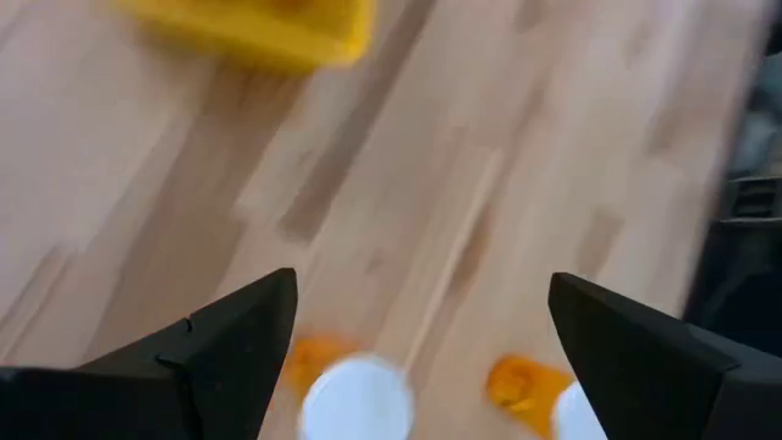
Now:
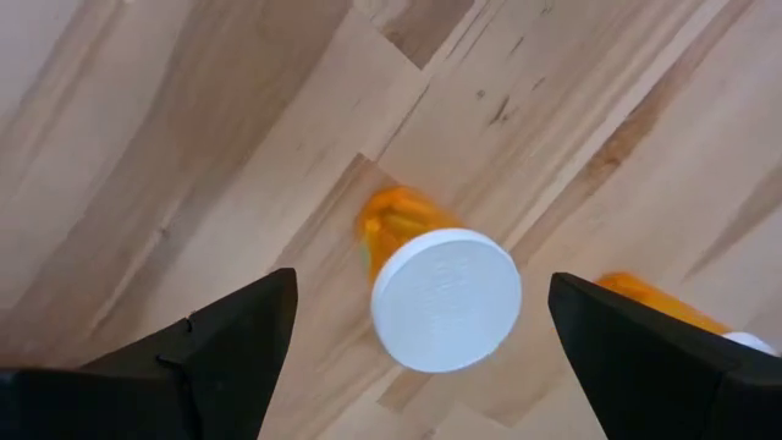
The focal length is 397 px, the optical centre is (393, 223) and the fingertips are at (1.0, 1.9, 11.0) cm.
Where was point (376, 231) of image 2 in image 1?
[303, 375]
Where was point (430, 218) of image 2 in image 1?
[341, 353]
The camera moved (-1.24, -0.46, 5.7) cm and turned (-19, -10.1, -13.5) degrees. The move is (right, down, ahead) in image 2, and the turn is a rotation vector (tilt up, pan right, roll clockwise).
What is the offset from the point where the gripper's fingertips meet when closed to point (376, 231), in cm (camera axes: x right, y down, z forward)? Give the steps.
Same point in image 1: (303, 375)
Lens distortion: small, but the shift is too small to rely on once the turn is undone
Depth by eye ≈ 15.6 cm
Right of the camera = (x - centre x) × depth / focal length = (376 - 393) × 15.6 / 397 = -0.7 cm
Down from the camera = (y - centre y) × depth / focal length = (231 - 223) × 15.6 / 397 = 0.3 cm
From the fingertips = (right, down, depth) - fingertips = (-0.7, 0.3, 15.6) - (1.0, 1.9, 11.0) = (-1.7, -1.6, 4.6) cm
Between the fingers? no
